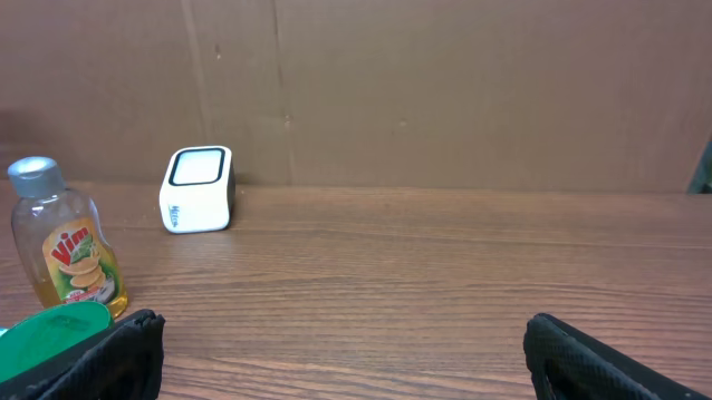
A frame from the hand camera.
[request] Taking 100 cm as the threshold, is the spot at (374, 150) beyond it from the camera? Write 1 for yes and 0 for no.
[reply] 0
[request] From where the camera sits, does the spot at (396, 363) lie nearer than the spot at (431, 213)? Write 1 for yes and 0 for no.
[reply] 1
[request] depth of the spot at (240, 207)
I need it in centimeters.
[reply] roughly 57 cm
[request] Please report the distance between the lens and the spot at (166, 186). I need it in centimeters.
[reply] roughly 49 cm
